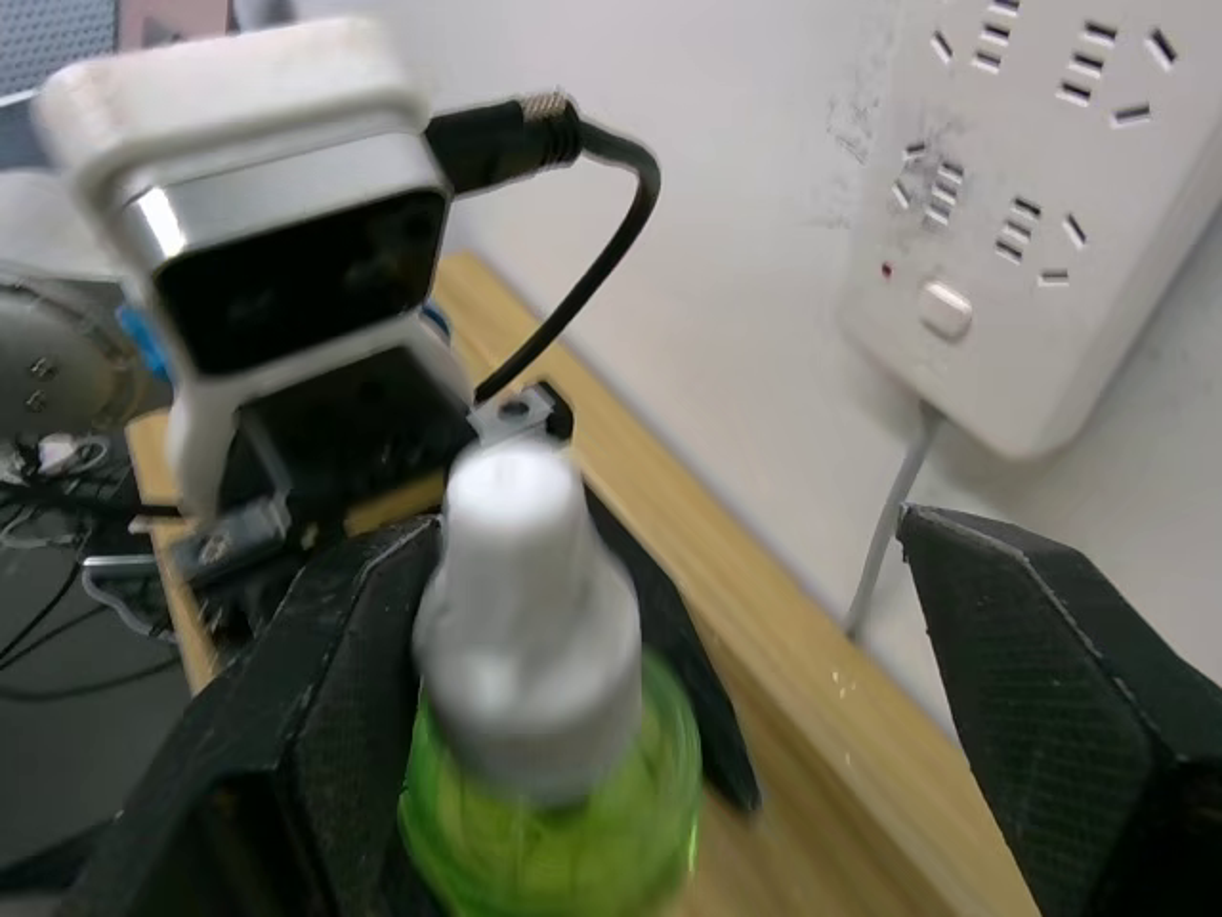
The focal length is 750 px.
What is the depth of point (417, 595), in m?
0.085
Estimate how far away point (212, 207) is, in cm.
9.5
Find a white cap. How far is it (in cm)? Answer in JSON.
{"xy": [527, 625], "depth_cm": 8.3}
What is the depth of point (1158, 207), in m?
0.167
